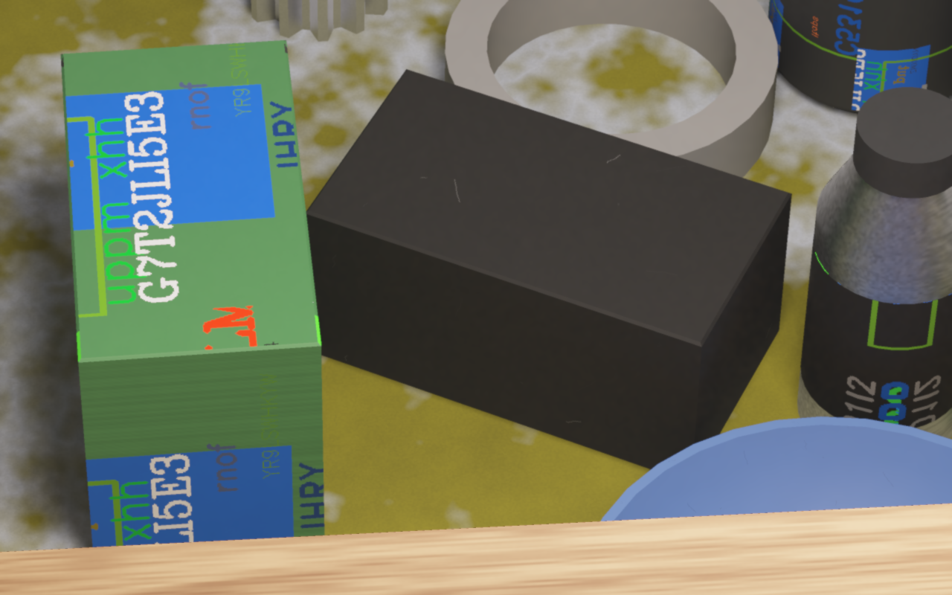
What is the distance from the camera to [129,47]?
1.311 meters

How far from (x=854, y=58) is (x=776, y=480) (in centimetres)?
17.3

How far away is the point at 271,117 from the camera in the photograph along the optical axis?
1171mm

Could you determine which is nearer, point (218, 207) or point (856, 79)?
point (218, 207)

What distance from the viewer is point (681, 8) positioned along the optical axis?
130.7 cm

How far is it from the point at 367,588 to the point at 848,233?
1.765ft

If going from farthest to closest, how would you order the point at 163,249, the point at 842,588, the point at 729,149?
the point at 729,149
the point at 163,249
the point at 842,588

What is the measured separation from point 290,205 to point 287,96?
0.144 feet

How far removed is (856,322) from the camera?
1.154 metres

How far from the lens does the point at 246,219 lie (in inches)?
45.00

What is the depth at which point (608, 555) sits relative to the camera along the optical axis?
2.044ft

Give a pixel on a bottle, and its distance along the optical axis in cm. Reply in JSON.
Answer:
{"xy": [884, 271], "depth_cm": 113.7}

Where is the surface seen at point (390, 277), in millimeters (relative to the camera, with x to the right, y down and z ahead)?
(-24, -6, 1182)

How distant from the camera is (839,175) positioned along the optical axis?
1.148 m

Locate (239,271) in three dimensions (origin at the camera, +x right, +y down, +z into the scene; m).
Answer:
(-0.064, -0.007, 1.129)

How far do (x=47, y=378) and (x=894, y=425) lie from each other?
246mm

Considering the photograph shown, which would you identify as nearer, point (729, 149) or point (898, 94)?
point (898, 94)

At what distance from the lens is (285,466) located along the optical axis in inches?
45.01
